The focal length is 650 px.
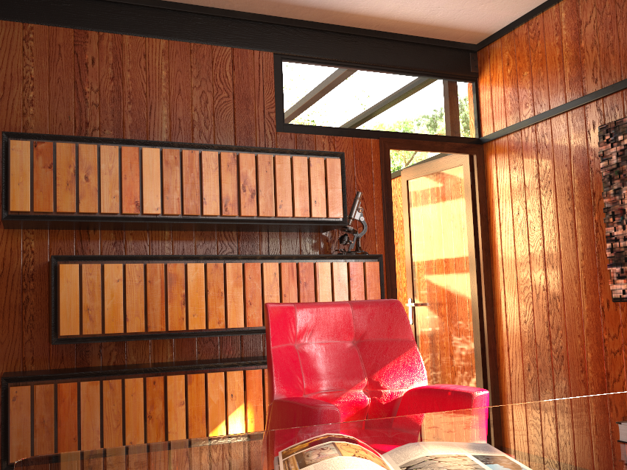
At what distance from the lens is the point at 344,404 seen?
7.95ft

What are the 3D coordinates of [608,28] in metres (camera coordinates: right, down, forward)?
(1.46, -1.03, 3.33)

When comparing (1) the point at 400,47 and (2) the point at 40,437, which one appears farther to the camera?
(1) the point at 400,47

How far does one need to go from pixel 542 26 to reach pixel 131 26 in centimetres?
226

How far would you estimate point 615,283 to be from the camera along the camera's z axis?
125 inches

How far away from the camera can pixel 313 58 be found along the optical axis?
381cm

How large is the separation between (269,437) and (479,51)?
3416mm

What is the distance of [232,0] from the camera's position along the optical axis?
3495 millimetres

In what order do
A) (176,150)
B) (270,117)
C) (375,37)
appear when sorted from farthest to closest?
(375,37), (270,117), (176,150)

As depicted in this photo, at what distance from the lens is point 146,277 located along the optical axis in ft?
9.78

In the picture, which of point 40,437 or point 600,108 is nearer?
point 40,437

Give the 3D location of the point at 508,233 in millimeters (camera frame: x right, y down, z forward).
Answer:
(1170, -6, 3980)

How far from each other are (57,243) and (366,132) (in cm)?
185

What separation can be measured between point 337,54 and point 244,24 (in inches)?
22.7

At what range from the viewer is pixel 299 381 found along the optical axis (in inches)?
90.4

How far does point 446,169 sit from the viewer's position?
14.5ft

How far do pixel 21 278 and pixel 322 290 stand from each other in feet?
4.75

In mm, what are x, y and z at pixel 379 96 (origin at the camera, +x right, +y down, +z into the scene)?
(393, -835, 3972)

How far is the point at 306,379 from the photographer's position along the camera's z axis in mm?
2343

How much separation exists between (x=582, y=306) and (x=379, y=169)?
133 centimetres

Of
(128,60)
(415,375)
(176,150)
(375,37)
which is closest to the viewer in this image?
(415,375)

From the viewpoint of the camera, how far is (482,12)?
3806 millimetres

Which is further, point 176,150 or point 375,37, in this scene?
point 375,37
